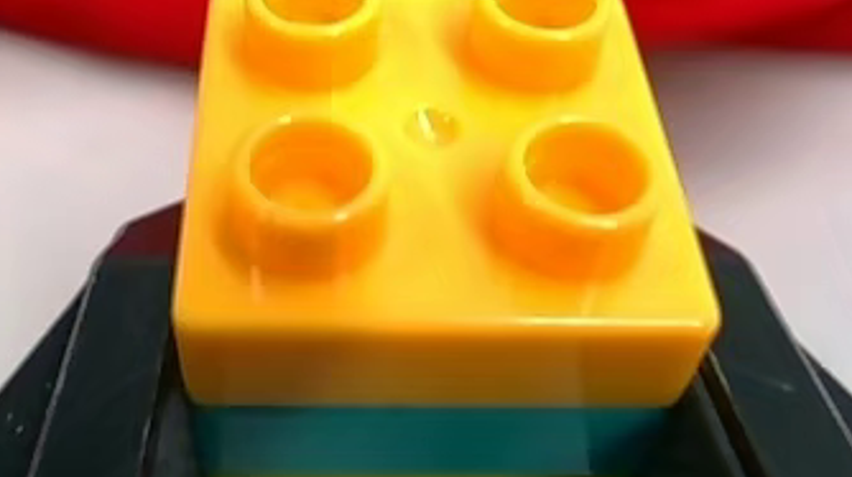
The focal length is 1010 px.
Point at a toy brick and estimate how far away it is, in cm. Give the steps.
Position in the image: (434, 243)
Edge pixels: (190, 178), (677, 178)
Apparent size = 677 - 190 = 487 px
Real size ≈ 3.3 cm
Depth = focal length × real size / apparent size = 1010 × 3.3 / 487 = 6.8 cm
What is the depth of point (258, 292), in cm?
6.2
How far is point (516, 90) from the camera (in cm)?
7.4
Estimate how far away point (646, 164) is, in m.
0.064
